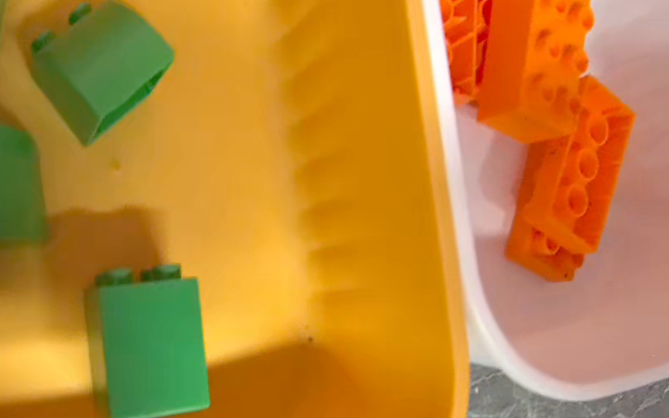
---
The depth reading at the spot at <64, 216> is 176 millimeters.
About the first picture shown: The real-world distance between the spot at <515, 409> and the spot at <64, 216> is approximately 218 millimeters.
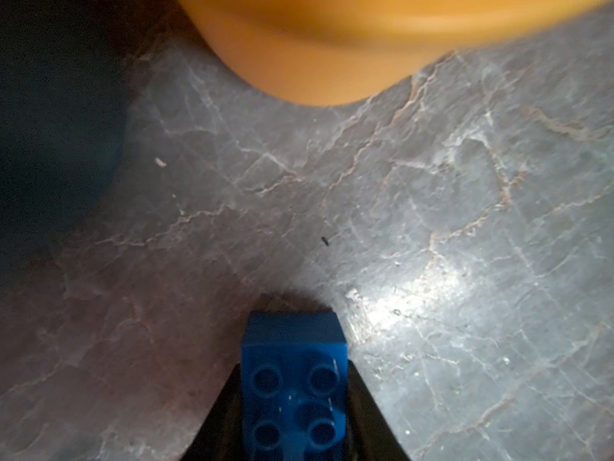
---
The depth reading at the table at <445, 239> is 97 millimeters.
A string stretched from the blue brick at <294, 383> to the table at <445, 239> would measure 70 millimeters.
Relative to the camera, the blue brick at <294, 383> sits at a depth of 76 millimeters.
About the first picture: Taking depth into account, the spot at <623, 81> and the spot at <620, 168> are 36 millimeters apart.
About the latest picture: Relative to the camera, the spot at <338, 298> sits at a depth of 96 millimeters.
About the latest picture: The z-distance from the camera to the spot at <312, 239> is 92 millimeters.
